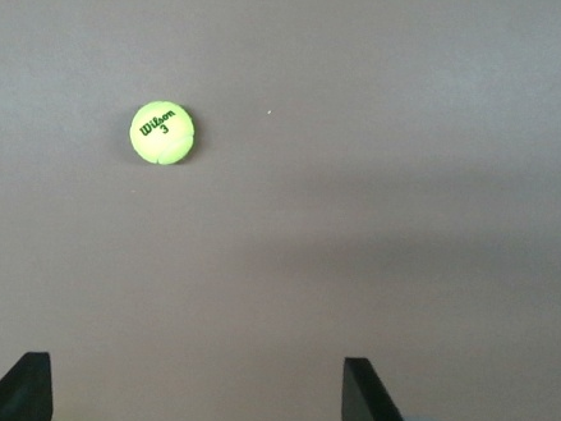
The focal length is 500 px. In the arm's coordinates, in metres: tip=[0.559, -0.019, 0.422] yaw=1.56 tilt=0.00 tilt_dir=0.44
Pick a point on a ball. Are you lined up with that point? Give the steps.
Ball: pixel (161, 132)
Where the gripper would land: (220, 216)
Gap right in the picture ≈ -0.057 m
Gap up in the picture ≈ 0.098 m
Picture right, in the arm's axes = (cos(yaw), sin(yaw)) = (cos(1.56), sin(1.56)) = (0.011, 1.000)
Picture up, in the arm's axes = (-sin(yaw), cos(yaw)) = (-1.000, 0.011)
Move = gap right × picture right + gap up × picture up = -0.057 × (0.011, 1.000) + 0.098 × (-1.000, 0.011) = (-0.099, -0.056) m
New position = tip + move = (0.559, -0.019) + (-0.099, -0.056) = (0.460, -0.075) m
Distance to move = √((-0.099)² + (-0.056)²) = 0.114 m
Lined up (within 0.02 m)? 0.114 ≥ 0.02, so no
